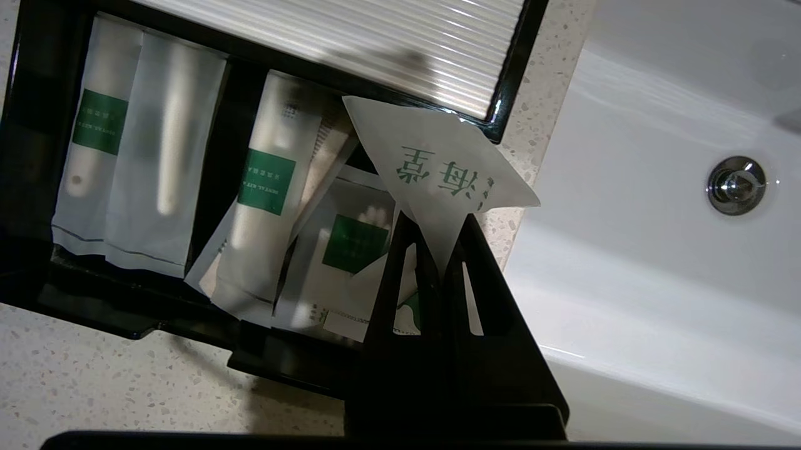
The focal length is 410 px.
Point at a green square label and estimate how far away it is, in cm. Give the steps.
Location: (101, 111)
Endpoints: (93, 147), (108, 95)
Apparent size = √((108 - 93)² + (147 - 95)²) = 54 px
Physical size ≈ 2.7 cm
Distance = focal length × physical size / apparent size = 410 × 2.7 / 54 = 20.5 cm
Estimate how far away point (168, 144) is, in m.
0.206
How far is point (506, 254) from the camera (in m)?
0.243
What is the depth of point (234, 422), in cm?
24.9
